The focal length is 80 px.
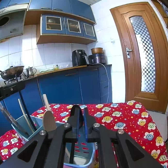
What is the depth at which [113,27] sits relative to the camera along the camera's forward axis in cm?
111.8

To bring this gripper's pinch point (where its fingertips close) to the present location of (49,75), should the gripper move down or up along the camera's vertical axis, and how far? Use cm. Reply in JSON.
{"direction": "up", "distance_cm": 13.1}

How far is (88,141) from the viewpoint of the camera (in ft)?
0.203

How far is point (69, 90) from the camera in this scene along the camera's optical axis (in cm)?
86.5

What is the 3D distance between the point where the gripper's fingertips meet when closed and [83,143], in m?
0.074

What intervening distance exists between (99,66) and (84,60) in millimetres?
244

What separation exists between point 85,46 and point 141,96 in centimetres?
150.8

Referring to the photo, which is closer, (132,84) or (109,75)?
(132,84)

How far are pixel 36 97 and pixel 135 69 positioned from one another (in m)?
1.385

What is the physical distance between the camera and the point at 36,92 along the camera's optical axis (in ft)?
2.048

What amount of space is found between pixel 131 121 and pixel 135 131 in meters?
0.050

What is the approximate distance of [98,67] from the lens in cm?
118.0

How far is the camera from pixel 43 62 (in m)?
1.093

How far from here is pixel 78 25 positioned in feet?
3.698

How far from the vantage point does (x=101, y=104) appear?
0.386 metres

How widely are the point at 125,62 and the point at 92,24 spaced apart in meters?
1.065

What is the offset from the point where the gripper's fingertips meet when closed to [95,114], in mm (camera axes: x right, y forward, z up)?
(54, 184, -81)

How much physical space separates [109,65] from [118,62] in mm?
194

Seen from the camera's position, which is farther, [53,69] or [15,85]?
[53,69]

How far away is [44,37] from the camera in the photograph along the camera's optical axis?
0.877m

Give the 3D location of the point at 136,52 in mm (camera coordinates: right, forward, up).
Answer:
(830, 983, 505)

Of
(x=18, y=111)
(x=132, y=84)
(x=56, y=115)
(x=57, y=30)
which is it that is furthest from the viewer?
(x=132, y=84)

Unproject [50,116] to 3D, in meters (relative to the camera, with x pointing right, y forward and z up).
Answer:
(-0.052, 0.106, -0.049)

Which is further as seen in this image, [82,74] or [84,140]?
[82,74]

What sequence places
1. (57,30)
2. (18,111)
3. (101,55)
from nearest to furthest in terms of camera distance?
1. (18,111)
2. (57,30)
3. (101,55)

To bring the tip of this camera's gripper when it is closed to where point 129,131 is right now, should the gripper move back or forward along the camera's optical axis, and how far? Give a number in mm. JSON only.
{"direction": "forward", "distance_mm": 55}

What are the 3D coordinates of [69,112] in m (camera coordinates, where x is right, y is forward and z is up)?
(-0.071, 0.356, -0.135)
